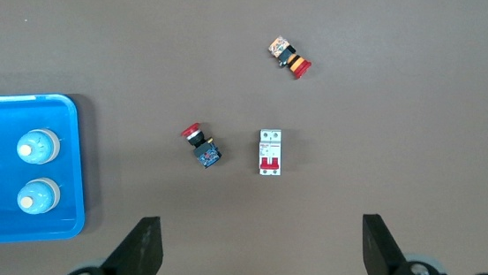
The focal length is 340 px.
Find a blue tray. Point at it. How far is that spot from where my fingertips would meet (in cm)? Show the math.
Where the fingertips would meet: pixel (261, 221), depth ≈ 16.4 cm
Blue tray: pixel (24, 113), depth ≈ 62.9 cm
Forward = object depth - fingertip depth = 62.9 - 16.4 = 46.5 cm
Right of the fingertips ≈ -47.3 cm
Down from the fingertips ≈ -2.9 cm
Total distance = sqrt(forward^2 + right^2 + down^2) = sqrt(46.5^2 + (-47.3)^2 + (-2.9)^2) = 66.4 cm
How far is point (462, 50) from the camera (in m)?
0.627
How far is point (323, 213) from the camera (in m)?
0.641
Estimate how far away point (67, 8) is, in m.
0.623
